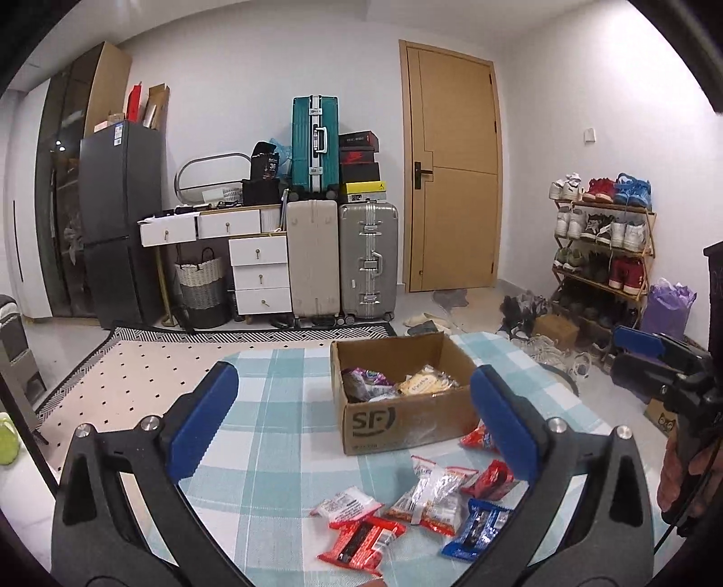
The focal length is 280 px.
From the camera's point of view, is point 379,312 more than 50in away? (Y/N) Y
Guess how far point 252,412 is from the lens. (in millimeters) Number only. 485
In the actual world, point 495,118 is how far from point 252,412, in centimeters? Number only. 372.3
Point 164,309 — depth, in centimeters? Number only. 214.9
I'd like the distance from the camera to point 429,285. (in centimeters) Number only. 305.9
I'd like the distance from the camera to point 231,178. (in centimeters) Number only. 225.7
